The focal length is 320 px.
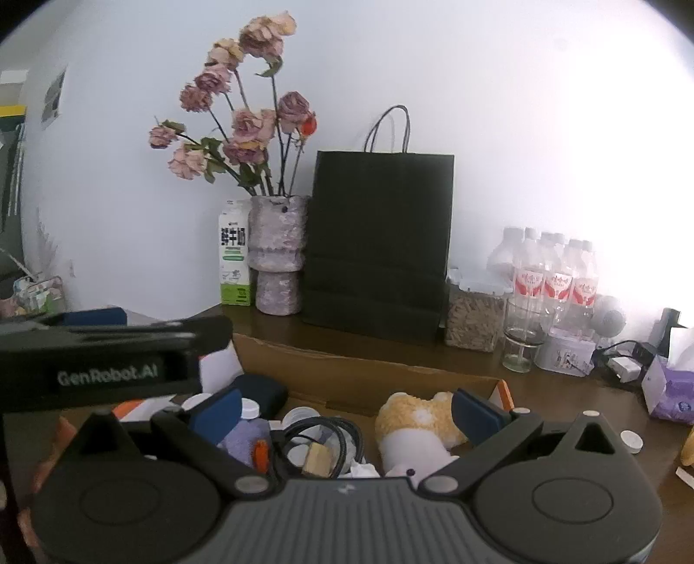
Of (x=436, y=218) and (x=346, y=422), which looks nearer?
(x=346, y=422)

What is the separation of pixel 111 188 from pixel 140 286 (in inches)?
15.81

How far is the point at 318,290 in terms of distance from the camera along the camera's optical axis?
0.60m

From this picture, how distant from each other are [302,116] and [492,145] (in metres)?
0.35

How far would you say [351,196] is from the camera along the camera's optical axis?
1.749ft

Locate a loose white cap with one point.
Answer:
(631, 441)

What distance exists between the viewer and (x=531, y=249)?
51.9cm

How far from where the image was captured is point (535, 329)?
49.4 cm

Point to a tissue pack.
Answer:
[669, 390]

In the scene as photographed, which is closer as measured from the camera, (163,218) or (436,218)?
(436,218)

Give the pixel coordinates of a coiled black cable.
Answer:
[321,429]

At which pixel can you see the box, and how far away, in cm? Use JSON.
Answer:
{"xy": [347, 364], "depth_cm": 35.4}

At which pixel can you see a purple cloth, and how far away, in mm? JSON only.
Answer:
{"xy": [243, 436], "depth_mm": 265}

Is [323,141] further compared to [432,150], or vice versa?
[323,141]

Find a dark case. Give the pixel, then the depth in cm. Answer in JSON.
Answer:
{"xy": [260, 390], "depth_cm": 34.5}

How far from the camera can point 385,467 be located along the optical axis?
24.4 cm

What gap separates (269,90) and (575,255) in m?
0.74

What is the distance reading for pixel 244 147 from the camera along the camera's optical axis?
0.46 metres

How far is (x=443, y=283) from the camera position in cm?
51.2

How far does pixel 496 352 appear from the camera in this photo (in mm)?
534

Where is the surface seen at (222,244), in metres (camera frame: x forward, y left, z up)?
(0.655, 0.271, 0.147)

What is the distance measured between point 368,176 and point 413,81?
24.9 centimetres

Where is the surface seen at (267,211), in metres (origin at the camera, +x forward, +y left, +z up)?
(0.575, 0.151, 0.190)
